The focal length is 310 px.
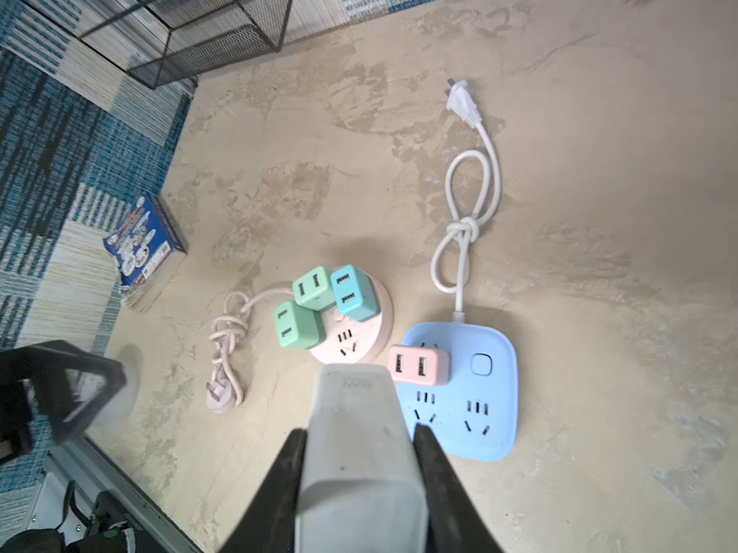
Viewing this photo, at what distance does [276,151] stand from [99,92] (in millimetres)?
411

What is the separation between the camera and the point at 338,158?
1.386ft

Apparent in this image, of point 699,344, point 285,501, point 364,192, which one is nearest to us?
point 285,501

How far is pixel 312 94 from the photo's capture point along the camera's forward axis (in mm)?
478

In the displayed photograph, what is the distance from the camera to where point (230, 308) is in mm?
448

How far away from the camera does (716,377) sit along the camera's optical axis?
0.222 metres

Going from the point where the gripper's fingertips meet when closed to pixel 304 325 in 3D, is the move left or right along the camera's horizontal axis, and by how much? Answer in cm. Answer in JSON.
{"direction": "left", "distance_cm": 5.9}

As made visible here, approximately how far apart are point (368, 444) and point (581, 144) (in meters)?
0.328

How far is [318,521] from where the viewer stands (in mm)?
66

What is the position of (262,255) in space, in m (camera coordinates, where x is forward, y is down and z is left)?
(0.445, -0.029, 0.155)

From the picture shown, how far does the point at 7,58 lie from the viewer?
0.473 metres

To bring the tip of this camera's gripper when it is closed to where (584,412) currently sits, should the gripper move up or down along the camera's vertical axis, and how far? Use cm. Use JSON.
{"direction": "down", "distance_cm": 4.8}

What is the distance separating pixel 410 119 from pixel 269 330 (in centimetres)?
30.8

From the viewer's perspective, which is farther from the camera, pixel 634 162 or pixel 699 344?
pixel 634 162

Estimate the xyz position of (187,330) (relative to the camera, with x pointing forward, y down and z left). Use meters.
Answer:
(0.481, 0.079, 0.286)

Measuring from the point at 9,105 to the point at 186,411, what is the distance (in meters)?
0.545

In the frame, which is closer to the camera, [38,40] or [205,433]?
[205,433]

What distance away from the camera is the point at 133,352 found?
531 millimetres

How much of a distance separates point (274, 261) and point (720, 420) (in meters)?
0.438

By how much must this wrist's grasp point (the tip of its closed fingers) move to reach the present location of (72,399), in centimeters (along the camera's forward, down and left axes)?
(10.2, 2.6, 18.9)

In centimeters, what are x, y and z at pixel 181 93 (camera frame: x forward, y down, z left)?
(71.0, -40.2, 43.9)

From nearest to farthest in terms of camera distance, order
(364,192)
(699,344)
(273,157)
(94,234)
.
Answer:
(699,344)
(364,192)
(273,157)
(94,234)

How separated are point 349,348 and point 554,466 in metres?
0.190

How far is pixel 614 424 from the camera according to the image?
238 millimetres

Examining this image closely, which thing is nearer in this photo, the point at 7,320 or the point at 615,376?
the point at 615,376

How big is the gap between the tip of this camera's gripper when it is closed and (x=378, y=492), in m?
0.029

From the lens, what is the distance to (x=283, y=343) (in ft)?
0.972
